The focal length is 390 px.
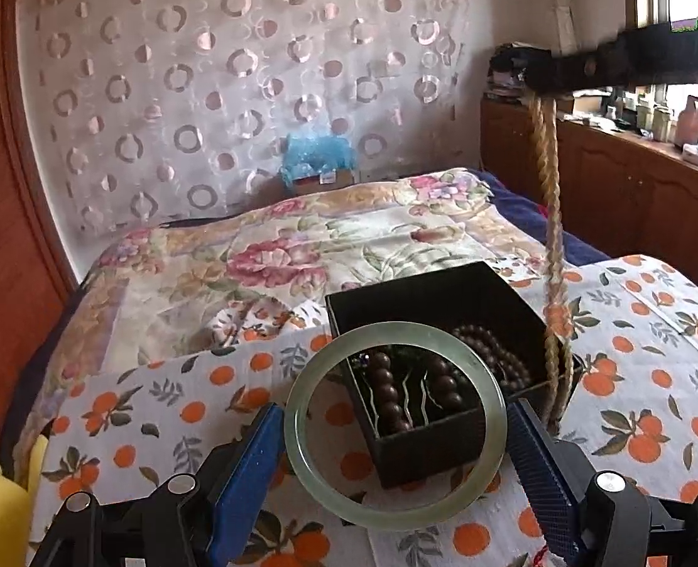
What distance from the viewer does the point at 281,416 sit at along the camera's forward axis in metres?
0.113

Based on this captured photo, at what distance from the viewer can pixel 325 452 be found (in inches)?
9.08

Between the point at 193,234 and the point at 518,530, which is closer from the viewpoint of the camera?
the point at 518,530

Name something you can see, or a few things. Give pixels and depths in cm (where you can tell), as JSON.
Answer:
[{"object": "long pale twisted strand necklace", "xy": [553, 232]}, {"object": "open black jewelry box", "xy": [448, 307], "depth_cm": 29.6}, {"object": "pale green jade bangle", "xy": [394, 425]}]

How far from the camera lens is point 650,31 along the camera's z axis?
6.3 centimetres

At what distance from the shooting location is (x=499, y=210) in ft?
3.893

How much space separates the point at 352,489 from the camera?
20.6 cm

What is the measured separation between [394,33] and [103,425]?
2.045 m

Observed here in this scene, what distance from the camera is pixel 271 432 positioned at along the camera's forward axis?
0.103 m

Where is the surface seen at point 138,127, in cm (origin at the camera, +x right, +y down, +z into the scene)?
(-107.6, -78.7, 162.7)

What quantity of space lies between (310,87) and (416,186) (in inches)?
35.51

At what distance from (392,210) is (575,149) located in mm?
921

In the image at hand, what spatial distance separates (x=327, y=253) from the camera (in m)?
1.052

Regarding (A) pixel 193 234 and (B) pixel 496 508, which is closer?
(B) pixel 496 508

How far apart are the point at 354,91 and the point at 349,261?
126.6cm

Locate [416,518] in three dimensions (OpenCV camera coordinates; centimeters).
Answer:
(1.9, 7.2, 10.2)

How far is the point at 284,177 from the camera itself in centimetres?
191.2

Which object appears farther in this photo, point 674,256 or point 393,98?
point 393,98
